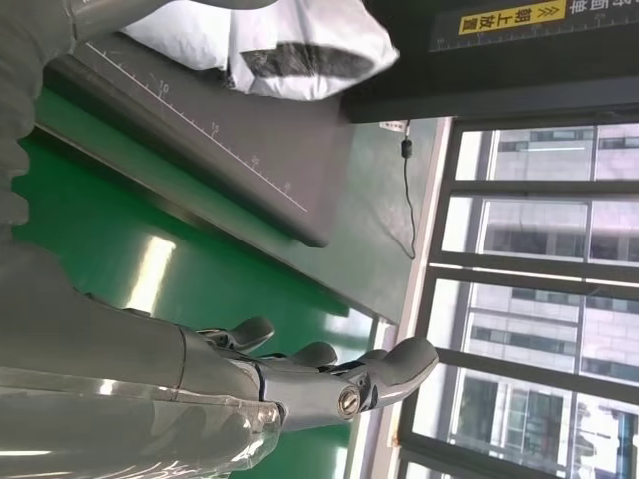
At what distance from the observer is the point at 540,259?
2.543m

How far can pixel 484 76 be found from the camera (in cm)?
36.8

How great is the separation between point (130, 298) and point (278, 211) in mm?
137

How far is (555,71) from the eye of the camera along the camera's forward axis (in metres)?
0.342

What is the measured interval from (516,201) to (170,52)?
2.785 m

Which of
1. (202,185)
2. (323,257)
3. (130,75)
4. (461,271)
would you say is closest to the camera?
(130,75)

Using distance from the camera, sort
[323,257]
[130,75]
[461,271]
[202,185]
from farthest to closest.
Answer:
[461,271] > [323,257] > [202,185] > [130,75]

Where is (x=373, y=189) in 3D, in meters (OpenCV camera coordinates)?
(0.072, -0.067, 0.574)

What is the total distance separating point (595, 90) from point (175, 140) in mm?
318

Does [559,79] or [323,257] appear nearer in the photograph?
[559,79]

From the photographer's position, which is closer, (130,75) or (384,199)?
(130,75)

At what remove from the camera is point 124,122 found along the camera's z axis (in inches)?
10.03

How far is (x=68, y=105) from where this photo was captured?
245 millimetres

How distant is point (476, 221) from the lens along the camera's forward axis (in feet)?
8.928

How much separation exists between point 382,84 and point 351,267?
23.4 cm

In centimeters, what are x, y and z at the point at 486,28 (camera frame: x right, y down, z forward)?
(14.8, -18.7, 37.9)

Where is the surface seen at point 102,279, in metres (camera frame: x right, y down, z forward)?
(-0.160, 0.030, 0.315)

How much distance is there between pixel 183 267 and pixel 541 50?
35.0 centimetres

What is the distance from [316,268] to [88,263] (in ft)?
0.789

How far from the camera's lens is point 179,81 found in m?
0.267

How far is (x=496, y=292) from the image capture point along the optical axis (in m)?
2.560

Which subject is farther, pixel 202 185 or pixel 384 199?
pixel 384 199

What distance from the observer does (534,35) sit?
355mm
